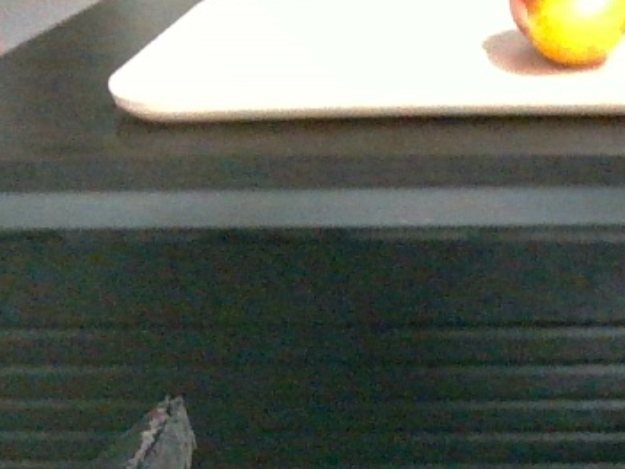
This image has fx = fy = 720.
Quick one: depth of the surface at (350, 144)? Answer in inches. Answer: 12.2 inches
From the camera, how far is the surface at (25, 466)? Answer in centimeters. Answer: 40.6 centimeters
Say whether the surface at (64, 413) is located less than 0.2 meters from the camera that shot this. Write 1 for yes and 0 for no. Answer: 0
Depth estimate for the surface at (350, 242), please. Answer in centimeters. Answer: 31.4 centimeters
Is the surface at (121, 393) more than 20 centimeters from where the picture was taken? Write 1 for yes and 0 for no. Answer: 1
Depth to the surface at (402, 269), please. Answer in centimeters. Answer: 31.6 centimeters
